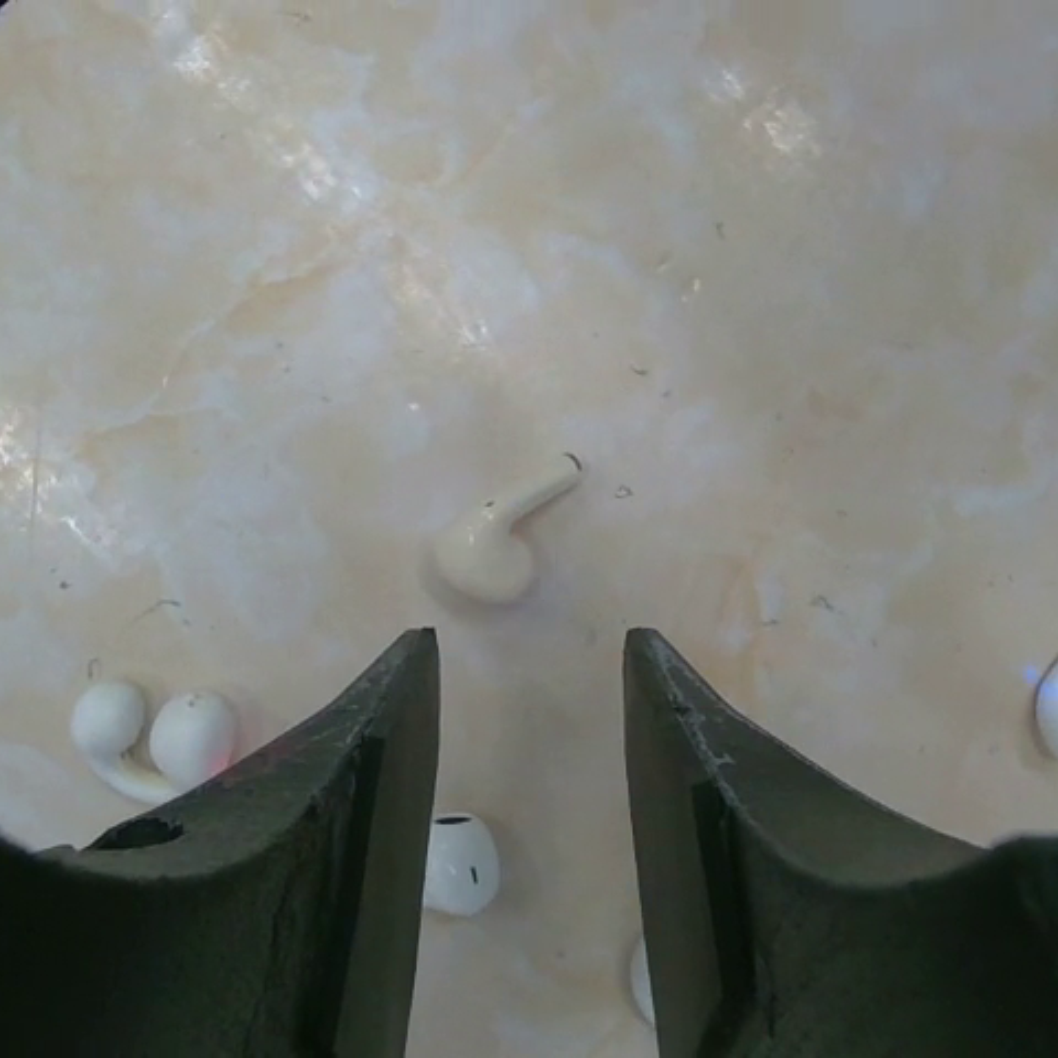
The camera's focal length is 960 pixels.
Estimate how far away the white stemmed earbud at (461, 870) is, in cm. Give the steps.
Real span ≈ 1.9 cm
Edges: (461, 814), (461, 915)
Span in the image = 915 − 814 = 101 px
Distance from the camera = focal length × real span / span in the image = 960 × 1.9 / 101 = 18.1 cm
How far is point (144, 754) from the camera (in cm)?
17.3
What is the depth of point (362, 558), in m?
0.177
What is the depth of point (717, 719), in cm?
11.2
